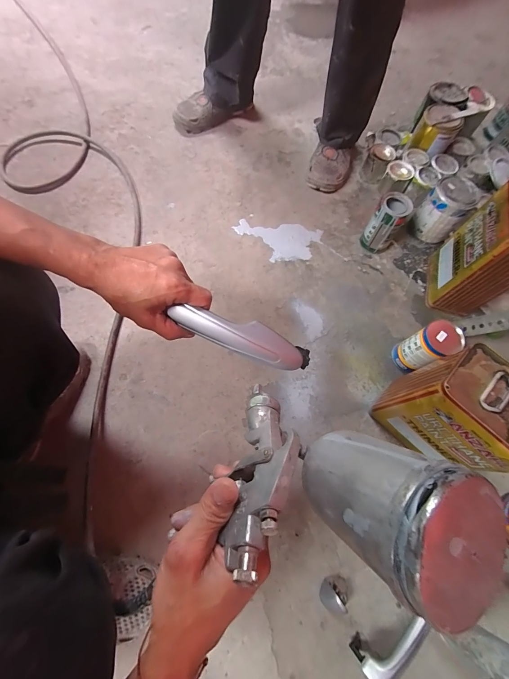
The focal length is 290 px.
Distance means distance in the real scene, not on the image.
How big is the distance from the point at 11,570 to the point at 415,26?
1.893m

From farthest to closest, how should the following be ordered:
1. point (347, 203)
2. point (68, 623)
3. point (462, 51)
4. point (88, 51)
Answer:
1. point (462, 51)
2. point (88, 51)
3. point (347, 203)
4. point (68, 623)

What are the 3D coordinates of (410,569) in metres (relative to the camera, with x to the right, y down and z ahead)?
(0.073, 0.108, 0.136)

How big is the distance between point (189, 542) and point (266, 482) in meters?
0.066

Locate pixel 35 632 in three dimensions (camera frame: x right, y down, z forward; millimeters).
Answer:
(-131, 175, 174)

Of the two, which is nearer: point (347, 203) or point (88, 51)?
point (347, 203)

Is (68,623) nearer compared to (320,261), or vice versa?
(68,623)

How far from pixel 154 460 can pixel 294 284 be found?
0.496m

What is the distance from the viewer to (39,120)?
0.919 meters

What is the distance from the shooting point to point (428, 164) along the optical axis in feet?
2.634

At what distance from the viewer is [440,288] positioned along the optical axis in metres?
0.674

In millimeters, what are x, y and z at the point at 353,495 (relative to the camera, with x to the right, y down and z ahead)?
(60, 94, 176)

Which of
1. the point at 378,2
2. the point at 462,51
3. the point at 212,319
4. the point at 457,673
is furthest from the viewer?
the point at 462,51

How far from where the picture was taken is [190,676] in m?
0.193

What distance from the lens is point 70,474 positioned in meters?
0.468

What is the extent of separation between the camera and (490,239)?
1.807ft

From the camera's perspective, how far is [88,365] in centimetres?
61.8

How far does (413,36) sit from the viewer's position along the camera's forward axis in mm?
1142

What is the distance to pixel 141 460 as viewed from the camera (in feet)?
1.855

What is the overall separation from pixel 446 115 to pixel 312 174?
372mm

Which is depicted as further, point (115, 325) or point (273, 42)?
point (273, 42)

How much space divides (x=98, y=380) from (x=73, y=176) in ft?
1.950

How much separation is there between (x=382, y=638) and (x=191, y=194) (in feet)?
3.418
